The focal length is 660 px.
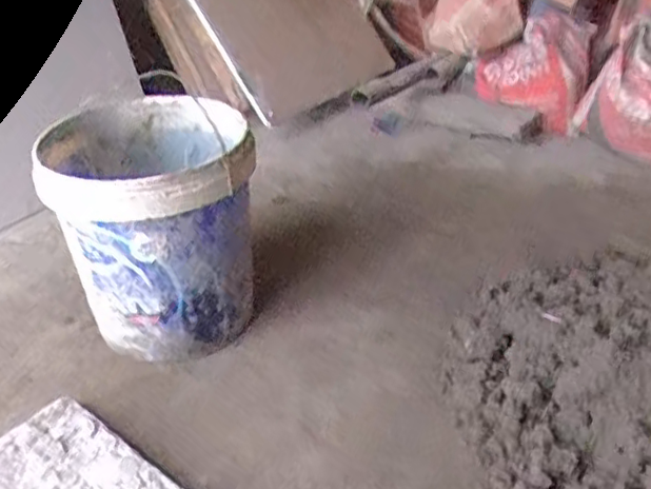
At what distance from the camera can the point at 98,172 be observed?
1017 mm

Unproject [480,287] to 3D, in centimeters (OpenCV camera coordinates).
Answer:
(25.3, 6.9, 107.3)

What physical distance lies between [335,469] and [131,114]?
60.7 centimetres

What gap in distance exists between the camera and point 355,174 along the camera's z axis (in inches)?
57.12

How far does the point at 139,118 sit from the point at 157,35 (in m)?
0.65

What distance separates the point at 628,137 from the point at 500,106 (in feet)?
1.08

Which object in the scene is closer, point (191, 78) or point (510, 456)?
point (510, 456)

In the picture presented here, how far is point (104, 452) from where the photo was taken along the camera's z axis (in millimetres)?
820

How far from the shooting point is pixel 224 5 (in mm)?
1689

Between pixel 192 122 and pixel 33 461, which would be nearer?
pixel 33 461

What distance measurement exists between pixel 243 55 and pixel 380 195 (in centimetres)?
62.1

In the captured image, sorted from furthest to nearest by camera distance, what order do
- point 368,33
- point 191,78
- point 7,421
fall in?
point 368,33 > point 191,78 > point 7,421

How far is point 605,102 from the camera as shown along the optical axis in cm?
141.9

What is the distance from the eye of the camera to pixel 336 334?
1.03 metres

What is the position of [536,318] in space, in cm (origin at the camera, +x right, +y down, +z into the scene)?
(30.4, 10.7, 95.1)

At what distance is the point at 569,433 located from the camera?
82.7 centimetres

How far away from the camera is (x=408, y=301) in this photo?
1.07 m

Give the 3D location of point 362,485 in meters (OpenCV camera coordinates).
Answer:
(0.046, 0.299, 0.821)

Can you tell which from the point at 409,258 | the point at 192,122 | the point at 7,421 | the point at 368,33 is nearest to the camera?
the point at 7,421

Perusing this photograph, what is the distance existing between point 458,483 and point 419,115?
1.08 meters

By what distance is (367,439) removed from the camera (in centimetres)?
87.6

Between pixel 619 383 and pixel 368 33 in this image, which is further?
pixel 368 33

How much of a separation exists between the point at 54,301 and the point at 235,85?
685mm
